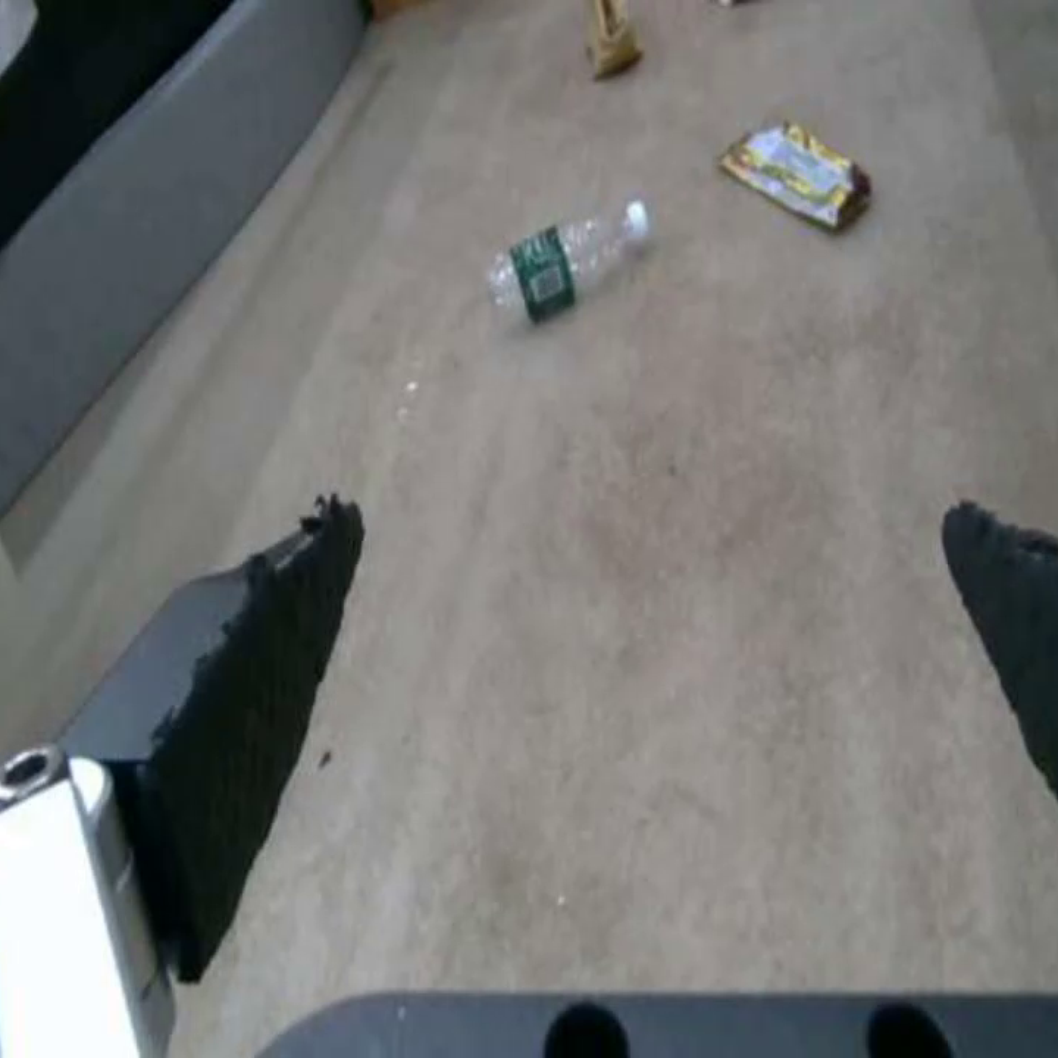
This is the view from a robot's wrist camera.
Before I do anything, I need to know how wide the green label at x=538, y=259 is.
The width of the green label at x=538, y=259 is 5.3 centimetres.
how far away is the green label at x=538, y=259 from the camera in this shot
The depth at the green label at x=538, y=259 is 72.4 centimetres.
